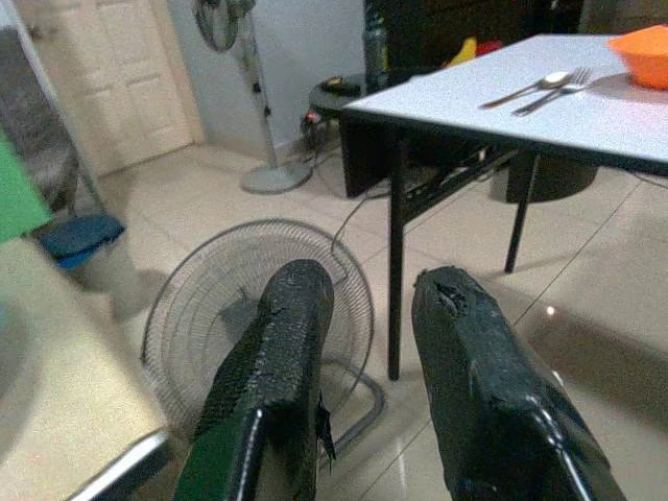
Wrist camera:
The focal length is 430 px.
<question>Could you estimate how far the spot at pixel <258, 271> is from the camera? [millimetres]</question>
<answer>772 mm</answer>
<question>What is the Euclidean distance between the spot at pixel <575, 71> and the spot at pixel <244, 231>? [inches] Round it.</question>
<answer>25 in</answer>
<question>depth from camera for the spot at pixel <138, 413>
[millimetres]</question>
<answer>253 mm</answer>
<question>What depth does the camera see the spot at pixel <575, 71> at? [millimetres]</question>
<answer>710 mm</answer>
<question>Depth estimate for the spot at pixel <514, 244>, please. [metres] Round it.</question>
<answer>1.26 m</answer>
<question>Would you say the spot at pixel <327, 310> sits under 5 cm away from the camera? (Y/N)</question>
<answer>N</answer>
